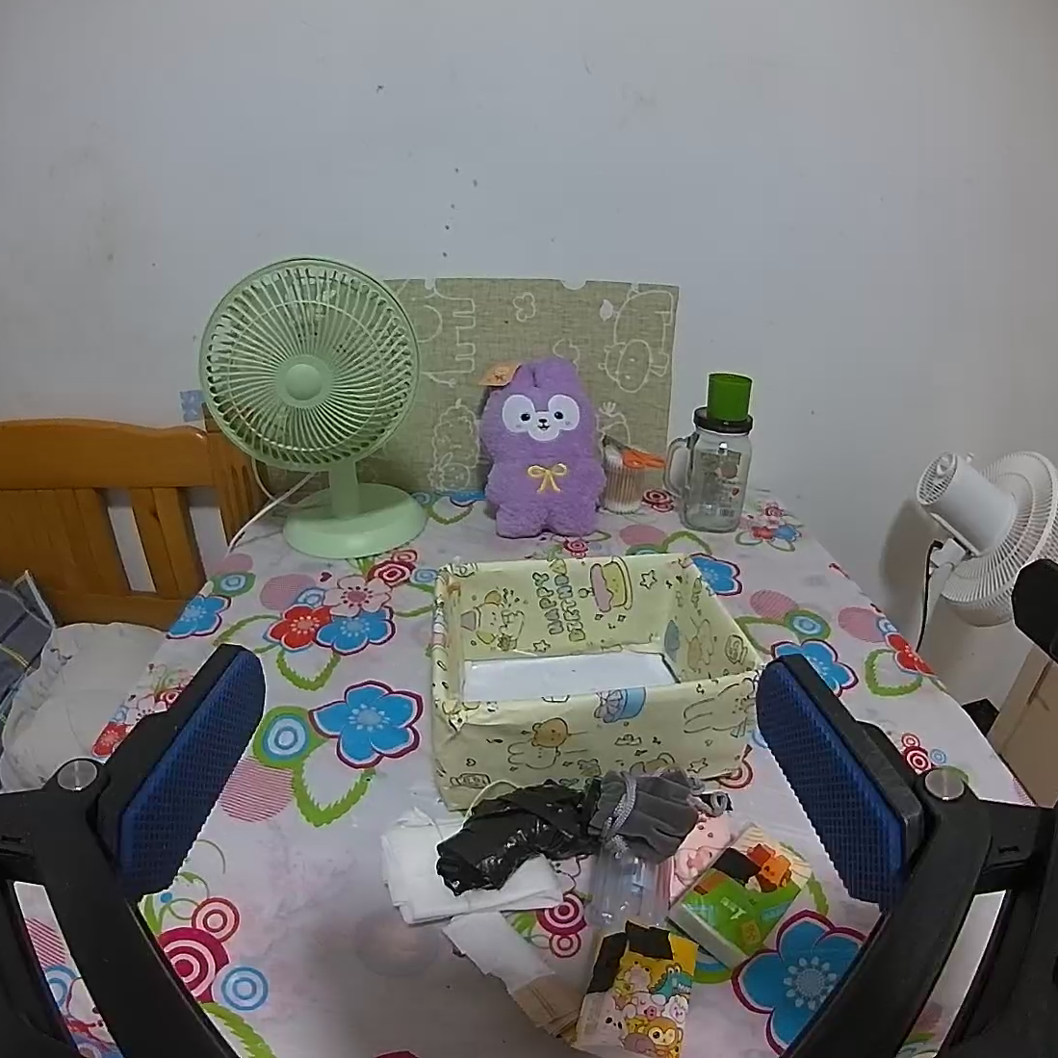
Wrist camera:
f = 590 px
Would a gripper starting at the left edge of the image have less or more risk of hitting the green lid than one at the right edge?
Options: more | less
less
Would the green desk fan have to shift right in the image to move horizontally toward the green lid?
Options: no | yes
yes
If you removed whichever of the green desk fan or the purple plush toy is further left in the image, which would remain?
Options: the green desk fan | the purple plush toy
the purple plush toy
